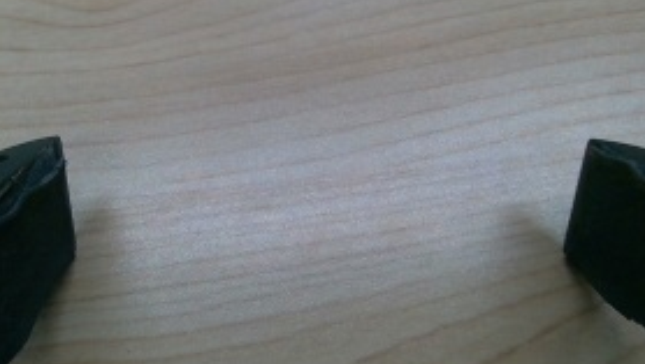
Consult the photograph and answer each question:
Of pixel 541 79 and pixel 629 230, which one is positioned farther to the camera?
pixel 541 79

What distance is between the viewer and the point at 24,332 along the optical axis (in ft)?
0.231

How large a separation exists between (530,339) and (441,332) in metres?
0.016

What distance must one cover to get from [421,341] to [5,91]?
0.333 feet

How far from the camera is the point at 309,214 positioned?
0.102m

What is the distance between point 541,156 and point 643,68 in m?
0.036

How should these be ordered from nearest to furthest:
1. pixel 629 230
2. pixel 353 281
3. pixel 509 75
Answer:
pixel 629 230, pixel 353 281, pixel 509 75

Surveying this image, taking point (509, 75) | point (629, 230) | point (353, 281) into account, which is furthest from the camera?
point (509, 75)

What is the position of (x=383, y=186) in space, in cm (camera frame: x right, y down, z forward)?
(1.2, 0.1, 10.6)

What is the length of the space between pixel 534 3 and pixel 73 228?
0.385 ft

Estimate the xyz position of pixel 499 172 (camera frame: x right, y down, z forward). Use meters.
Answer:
(0.036, -0.002, 0.109)

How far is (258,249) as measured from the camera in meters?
0.098

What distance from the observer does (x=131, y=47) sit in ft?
0.366

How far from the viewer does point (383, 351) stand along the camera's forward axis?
0.094m

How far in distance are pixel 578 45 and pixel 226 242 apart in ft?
0.308

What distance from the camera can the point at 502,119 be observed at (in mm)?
114

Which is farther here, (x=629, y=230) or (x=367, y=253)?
(x=367, y=253)

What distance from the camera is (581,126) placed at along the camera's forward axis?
4.54 inches

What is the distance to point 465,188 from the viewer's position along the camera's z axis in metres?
0.107

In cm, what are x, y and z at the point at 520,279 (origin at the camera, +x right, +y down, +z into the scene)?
(3.7, 1.8, 10.1)

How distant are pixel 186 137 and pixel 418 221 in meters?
0.051

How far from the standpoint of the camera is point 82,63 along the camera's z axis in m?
0.109

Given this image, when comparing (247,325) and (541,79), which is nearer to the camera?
(247,325)
